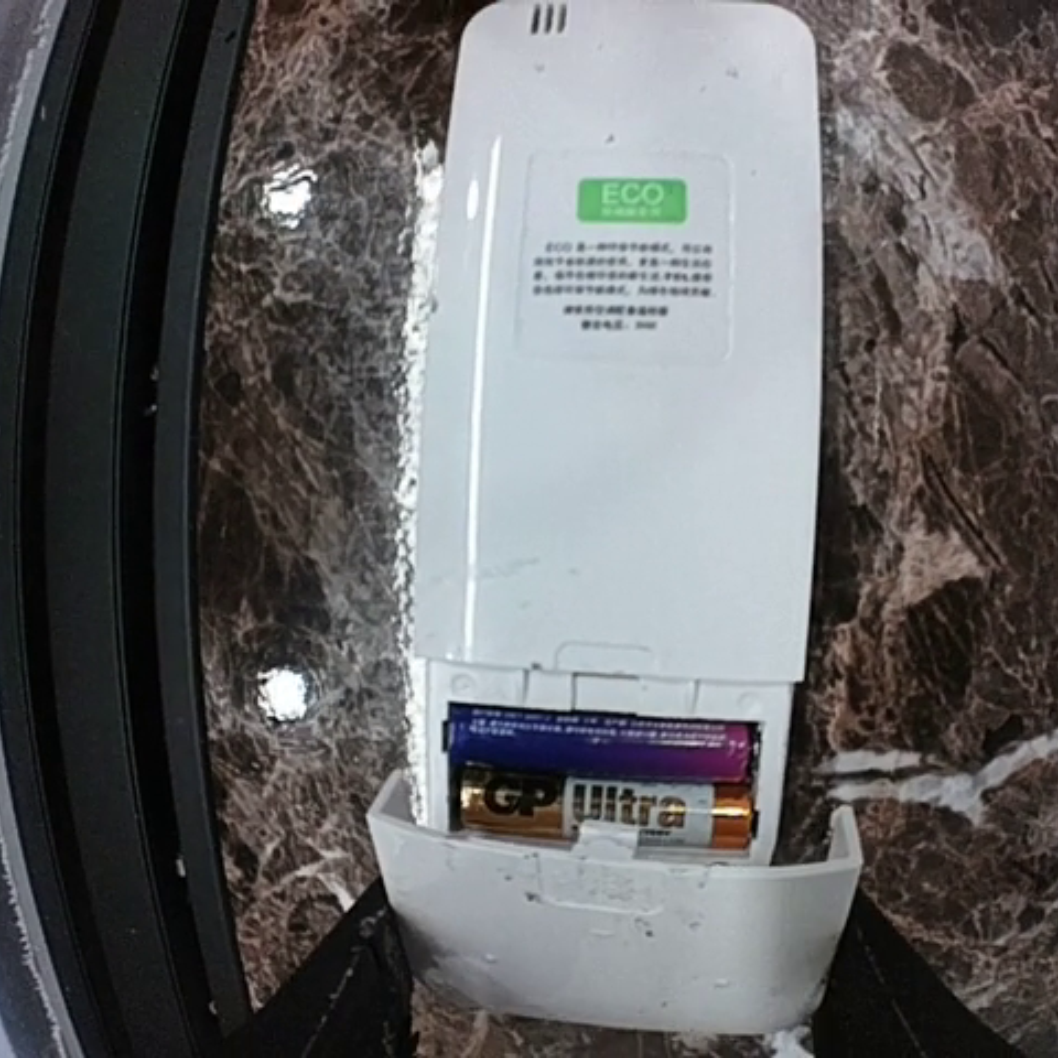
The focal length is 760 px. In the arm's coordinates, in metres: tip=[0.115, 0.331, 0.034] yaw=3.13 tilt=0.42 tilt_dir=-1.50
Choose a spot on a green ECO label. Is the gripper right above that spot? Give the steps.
Green ECO label: pixel (624, 199)
Where the gripper would land: (610, 913)
Error right in the picture ≈ 0.003 m
Error up in the picture ≈ 0.097 m
Picture right, in the arm's axes = (cos(yaw), sin(yaw)) = (cos(3.13), sin(3.13)) = (-1.000, 0.012)
Picture up, in the arm's axes = (-sin(yaw), cos(yaw)) = (-0.012, -1.000)
Move = error right · picture right + error up · picture up = 0.003 · (-1.000, 0.012) + 0.097 · (-0.012, -1.000) = (-0.004, -0.097) m
Target = tip + move = (0.115, 0.331) + (-0.004, -0.097) = (0.111, 0.234) m
Distance to move = √((-0.004)² + (-0.097)²) = 0.097 m
Lined up (within 0.02 m)? 0.097 ≥ 0.02, so no
